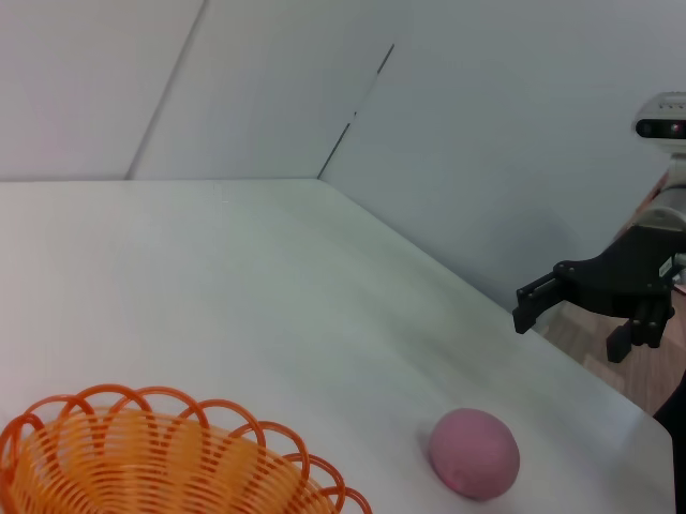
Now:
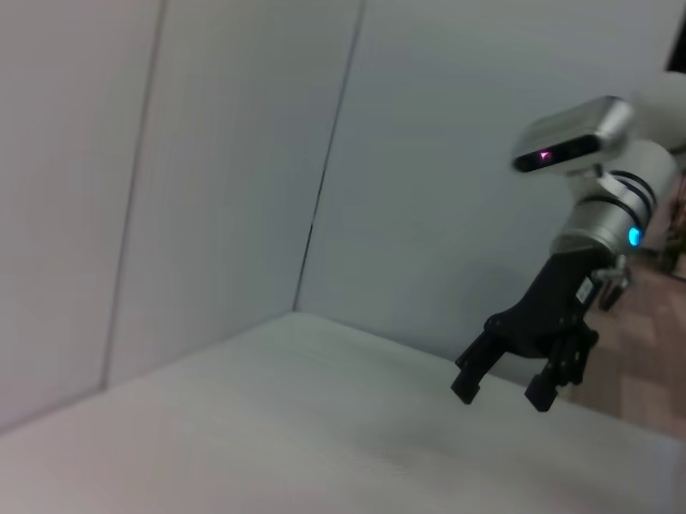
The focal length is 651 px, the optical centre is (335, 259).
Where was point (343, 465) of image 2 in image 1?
[332, 322]
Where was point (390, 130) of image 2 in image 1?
[465, 28]
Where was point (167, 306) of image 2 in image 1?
[203, 130]
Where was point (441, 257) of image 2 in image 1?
[473, 172]
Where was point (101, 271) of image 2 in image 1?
[154, 69]
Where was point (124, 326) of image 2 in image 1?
[160, 133]
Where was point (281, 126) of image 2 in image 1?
out of view
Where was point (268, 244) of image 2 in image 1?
[311, 106]
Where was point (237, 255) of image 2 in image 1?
[280, 105]
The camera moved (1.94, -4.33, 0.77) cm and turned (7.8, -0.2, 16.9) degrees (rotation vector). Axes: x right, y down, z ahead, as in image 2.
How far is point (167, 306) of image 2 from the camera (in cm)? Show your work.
Match in image 1: (203, 130)
Lens distortion: small
Without the rotation = (203, 130) rotated by (-7.8, 0.2, -16.9) degrees = (189, 262)
Disparity in y = 262 - 306 = -44 px
Pixels from centre = 262 - 259 = 3 px
Depth = (focal length * move down - pixels from centre * move ahead) / disparity = (651 * (-4.33) - 3 * 0.77) / (-44) = (-2818.83 - 2.31) / (-44) = -2821.14 / (-44) = 64.1 cm
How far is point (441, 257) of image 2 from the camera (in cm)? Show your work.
Match in image 1: (473, 172)
Lens distortion: small
Without the rotation = (473, 172) rotated by (-7.8, 0.2, -16.9) degrees = (456, 224)
Disparity in y = 224 - 257 = -33 px
Pixels from centre = 224 - 259 = -35 px
Depth = (focal length * move down - pixels from centre * move ahead) / disparity = (651 * (-4.33) - (-35) * 0.77) / (-33) = (-2818.83 - (-26.95)) / (-33) = -2791.88 / (-33) = 84.6 cm
